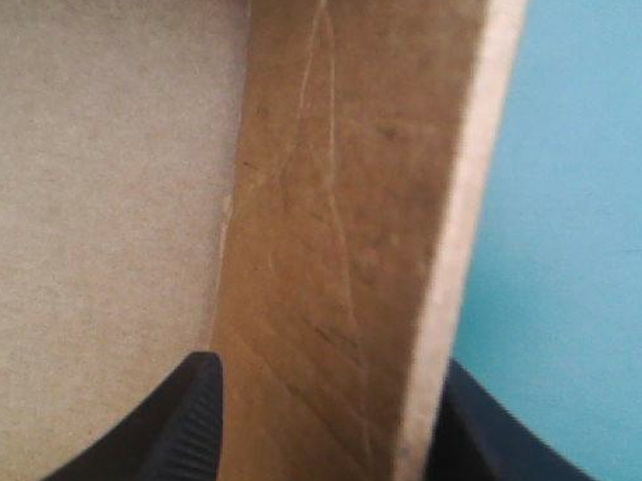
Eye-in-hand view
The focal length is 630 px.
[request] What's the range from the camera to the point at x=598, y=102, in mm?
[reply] It's 180 mm away.
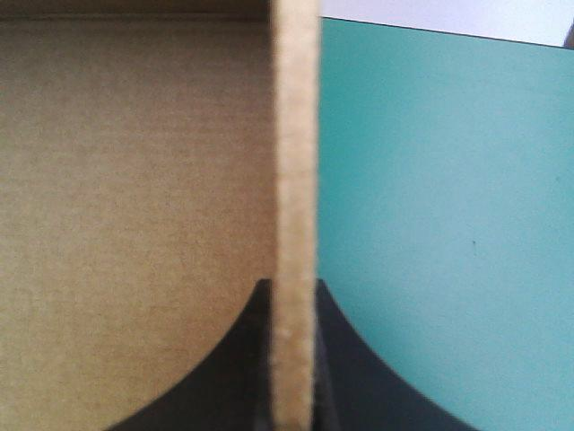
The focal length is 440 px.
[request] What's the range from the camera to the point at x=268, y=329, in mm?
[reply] It's 91 mm away.
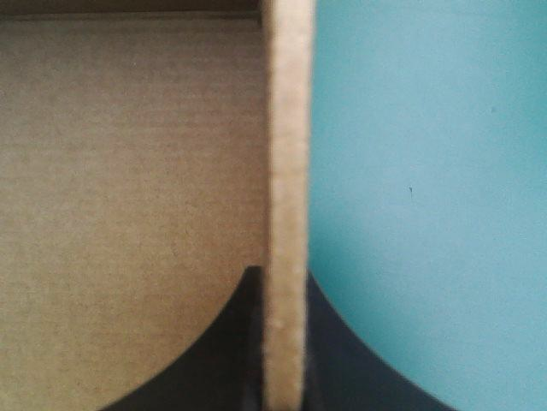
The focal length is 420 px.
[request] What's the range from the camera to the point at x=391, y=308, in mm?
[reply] It's 301 mm away.
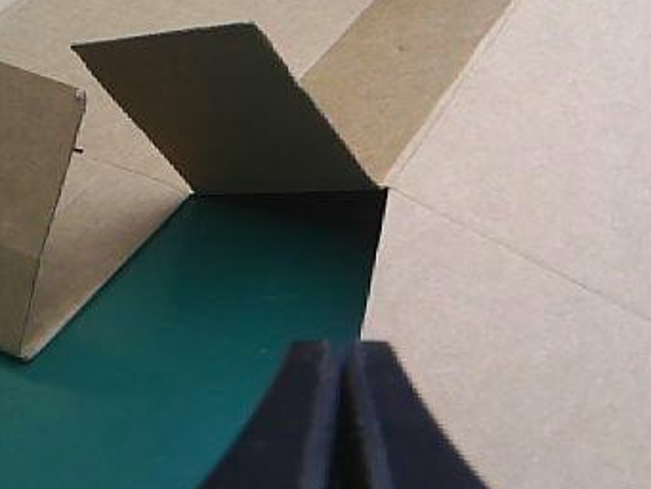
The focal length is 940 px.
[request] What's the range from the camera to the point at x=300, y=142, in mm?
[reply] It's 342 mm away.
